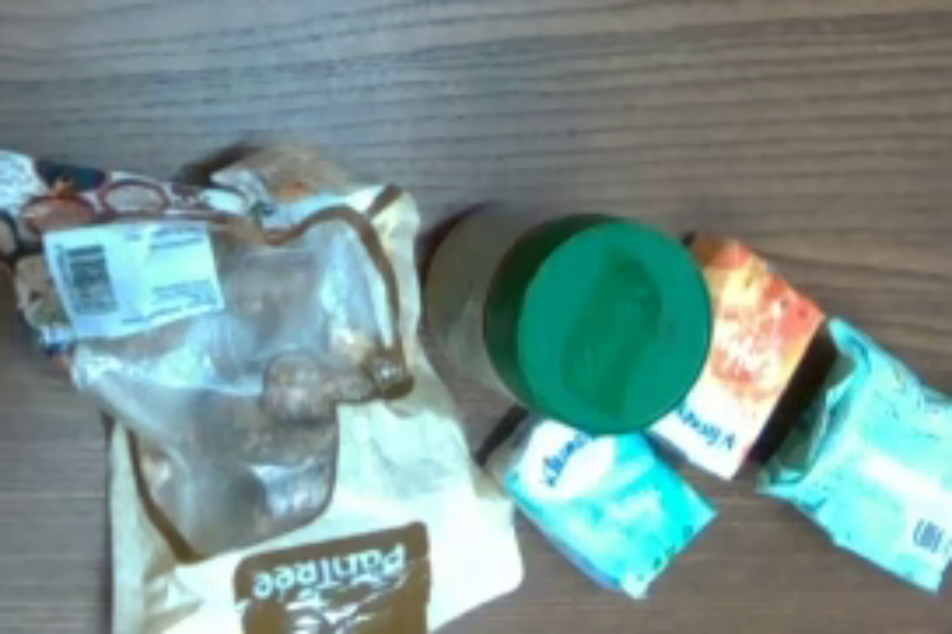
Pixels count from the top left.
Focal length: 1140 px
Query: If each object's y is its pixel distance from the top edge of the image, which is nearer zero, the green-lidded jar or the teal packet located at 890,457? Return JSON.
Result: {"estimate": "the green-lidded jar"}
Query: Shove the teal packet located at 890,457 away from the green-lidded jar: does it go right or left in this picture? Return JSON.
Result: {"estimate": "right"}
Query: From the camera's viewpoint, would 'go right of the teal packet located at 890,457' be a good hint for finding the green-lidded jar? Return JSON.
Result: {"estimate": "no"}
